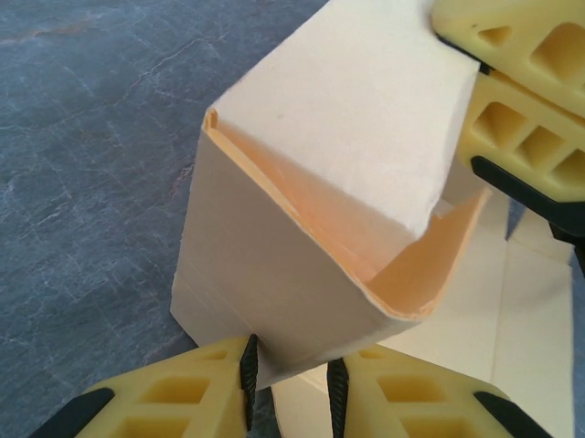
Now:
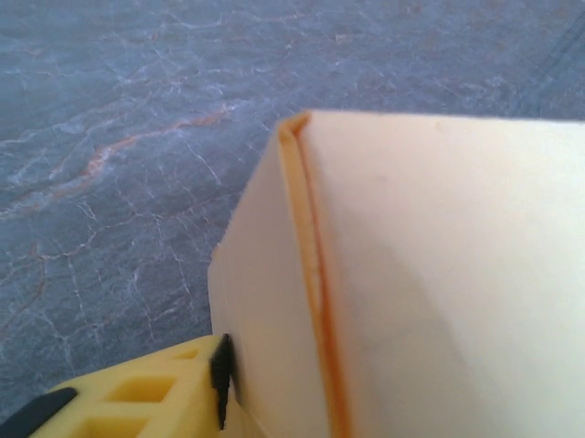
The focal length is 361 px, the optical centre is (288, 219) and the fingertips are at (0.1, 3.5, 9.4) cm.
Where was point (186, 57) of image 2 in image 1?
out of view
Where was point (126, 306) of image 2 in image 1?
[5, 214]
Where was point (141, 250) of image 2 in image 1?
[12, 162]
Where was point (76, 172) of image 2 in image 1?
out of view
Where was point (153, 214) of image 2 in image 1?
[20, 127]
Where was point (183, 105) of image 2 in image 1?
[39, 11]
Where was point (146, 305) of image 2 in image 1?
[27, 212]
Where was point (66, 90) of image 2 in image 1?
out of view
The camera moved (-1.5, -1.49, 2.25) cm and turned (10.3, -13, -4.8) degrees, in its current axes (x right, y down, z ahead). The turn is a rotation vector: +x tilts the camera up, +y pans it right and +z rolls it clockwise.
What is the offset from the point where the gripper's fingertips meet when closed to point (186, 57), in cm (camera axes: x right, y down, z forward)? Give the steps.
Match in image 1: out of view, so can't triangulate
Depth ≈ 23.1 cm
Right of the camera = (x - centre x) · depth / focal length = (186 - 288) · 23.1 / 361 = -6.5 cm
Down from the camera = (y - centre y) · depth / focal length = (57 - 219) · 23.1 / 361 = -10.4 cm
Offset = (right, down, depth) - fingertips = (-6.5, -10.4, 23.1) - (0.1, 3.5, 9.4) = (-6.6, -13.9, 13.7) cm
Would the fingertips close on that exact spot? no
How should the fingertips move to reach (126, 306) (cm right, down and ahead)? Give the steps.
Match in image 1: (5, 214)
Lens distortion: small
With the camera's turn undone = (5, 214) rotated by (-10.3, 13, 4.8) degrees = (116, 258)
Parallax in y = 258 - 306 = -48 px
Pixels from centre = 258 - 219 = 39 px
Depth = (focal length · move down - pixels from centre · move ahead) / parallax = (361 · (-1.49) - 39 · 2.25) / (-48) = (-537.89 - 87.75) / (-48) = -625.64 / (-48) = 13.0 cm
Right of the camera = (x - centre x) · depth / focal length = (126 - 288) · 13.0 / 361 = -5.8 cm
Down from the camera = (y - centre y) · depth / focal length = (306 - 219) · 13.0 / 361 = 3.1 cm
Offset = (right, down, depth) - fingertips = (-5.8, 3.1, 13.0) - (0.1, 3.5, 9.4) = (-5.9, -0.4, 3.6) cm
Would the fingertips close on that exact spot? no
